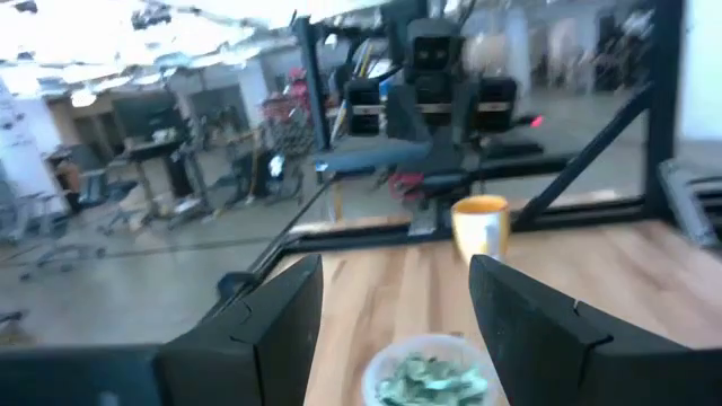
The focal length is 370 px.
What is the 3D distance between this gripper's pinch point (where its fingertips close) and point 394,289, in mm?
495

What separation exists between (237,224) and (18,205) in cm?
223.4

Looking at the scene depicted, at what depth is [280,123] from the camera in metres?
3.97

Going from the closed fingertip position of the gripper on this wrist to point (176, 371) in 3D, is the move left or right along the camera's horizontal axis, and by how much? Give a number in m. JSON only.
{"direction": "left", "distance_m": 0.030}

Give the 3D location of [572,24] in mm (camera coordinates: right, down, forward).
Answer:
(1741, -1526, 3023)

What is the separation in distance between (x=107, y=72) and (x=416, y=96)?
14.828 ft

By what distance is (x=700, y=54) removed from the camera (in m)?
2.44

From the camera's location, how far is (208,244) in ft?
11.37

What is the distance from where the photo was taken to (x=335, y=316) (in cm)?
54.8

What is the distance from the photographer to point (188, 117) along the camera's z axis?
3.97m

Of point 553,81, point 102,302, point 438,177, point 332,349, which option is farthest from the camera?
point 553,81

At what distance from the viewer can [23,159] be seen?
3.69 metres

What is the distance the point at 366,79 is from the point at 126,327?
2603 millimetres

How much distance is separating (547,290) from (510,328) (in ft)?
0.04

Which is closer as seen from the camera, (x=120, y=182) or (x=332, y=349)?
(x=332, y=349)

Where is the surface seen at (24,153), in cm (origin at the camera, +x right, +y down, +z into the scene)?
(-347.1, -53.9, 369.1)

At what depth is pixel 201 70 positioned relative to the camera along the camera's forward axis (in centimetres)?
382.8

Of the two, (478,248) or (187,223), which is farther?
(187,223)

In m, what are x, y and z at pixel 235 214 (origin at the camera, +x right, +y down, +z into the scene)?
(-1.466, 0.093, 4.147)

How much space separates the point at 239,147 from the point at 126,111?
1.15 metres

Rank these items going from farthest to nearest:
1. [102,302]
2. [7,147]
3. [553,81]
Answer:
[7,147]
[553,81]
[102,302]

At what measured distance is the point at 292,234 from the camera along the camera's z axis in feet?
2.83

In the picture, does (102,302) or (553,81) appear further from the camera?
(553,81)

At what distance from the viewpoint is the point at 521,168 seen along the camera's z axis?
942 mm

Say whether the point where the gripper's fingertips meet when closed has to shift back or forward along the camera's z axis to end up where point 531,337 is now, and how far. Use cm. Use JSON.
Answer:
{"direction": "back", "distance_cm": 3.6}

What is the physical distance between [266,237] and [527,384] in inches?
133.37

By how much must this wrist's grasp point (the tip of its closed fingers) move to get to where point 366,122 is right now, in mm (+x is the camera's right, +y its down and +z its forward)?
(-8, -114, 301)
